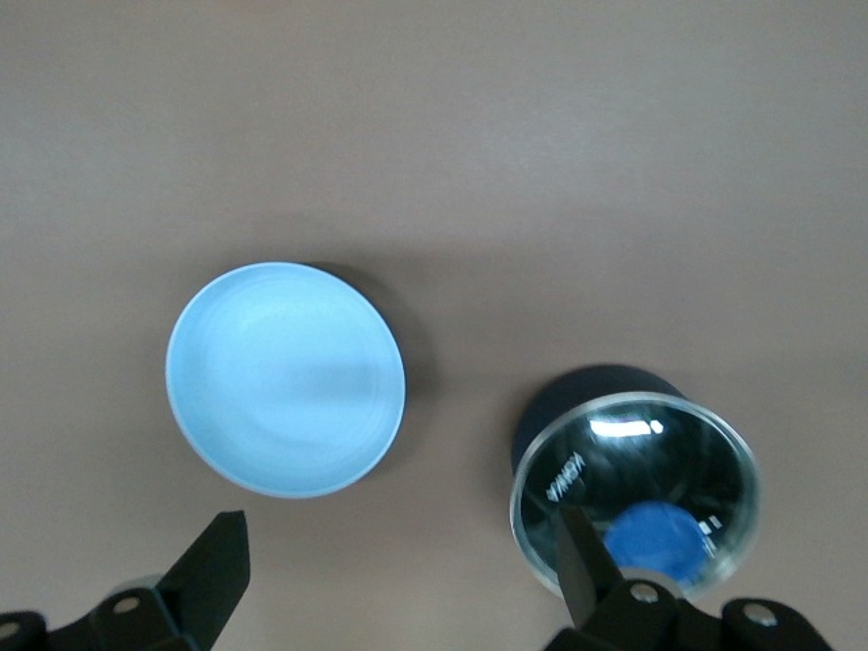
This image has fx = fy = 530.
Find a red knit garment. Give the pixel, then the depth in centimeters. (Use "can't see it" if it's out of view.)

can't see it

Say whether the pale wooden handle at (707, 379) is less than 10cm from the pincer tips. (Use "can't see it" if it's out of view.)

can't see it

